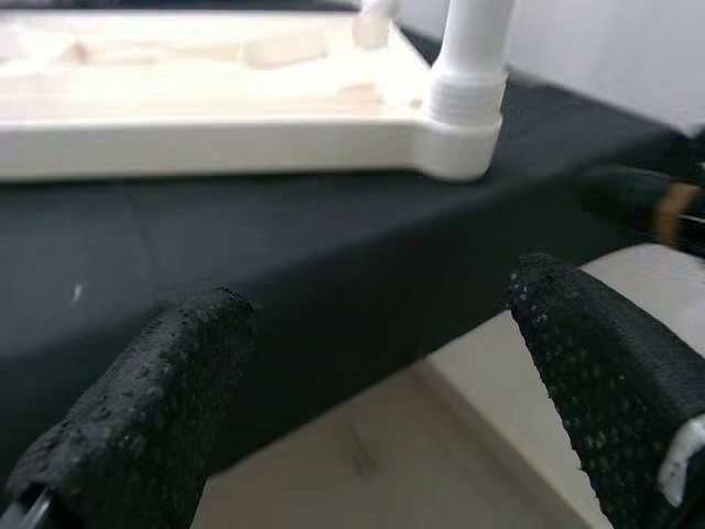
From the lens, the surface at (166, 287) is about 211 millimeters away.
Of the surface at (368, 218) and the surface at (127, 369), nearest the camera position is the surface at (127, 369).
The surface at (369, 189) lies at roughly 287 millimeters from the camera.
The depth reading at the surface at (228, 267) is 226 millimeters.
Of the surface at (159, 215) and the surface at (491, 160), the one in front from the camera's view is the surface at (159, 215).
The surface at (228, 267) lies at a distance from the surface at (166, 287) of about 31 millimeters.
